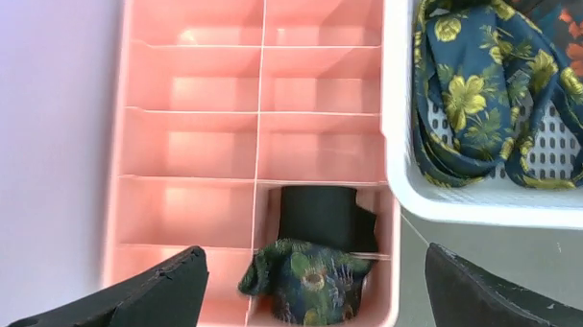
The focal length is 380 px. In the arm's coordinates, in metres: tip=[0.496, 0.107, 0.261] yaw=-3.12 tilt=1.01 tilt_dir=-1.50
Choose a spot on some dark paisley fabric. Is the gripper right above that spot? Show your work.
Dark paisley fabric: at (483, 57)
Where the gripper would land: (332, 257)
Error right in the image ≈ 0.139 m
Error up in the image ≈ 0.180 m
Image right, in the arm's axes = (cos(yaw), sin(yaw)) = (cos(-3.12), sin(-3.12)) = (-1.000, -0.022)
Image up, in the arm's axes = (-sin(yaw), cos(yaw)) = (0.022, -1.000)
Move = error right * image right + error up * image up = 0.139 * (-1.000, -0.022) + 0.180 * (0.022, -1.000) = (-0.135, -0.183) m
Goal = tip + move = (0.496, 0.107) + (-0.135, -0.183) = (0.361, -0.076) m
Distance to move = sqrt((-0.135)^2 + (-0.183)^2) = 0.227 m
Lined up (within 0.02 m)? 0.227 >= 0.02, so no
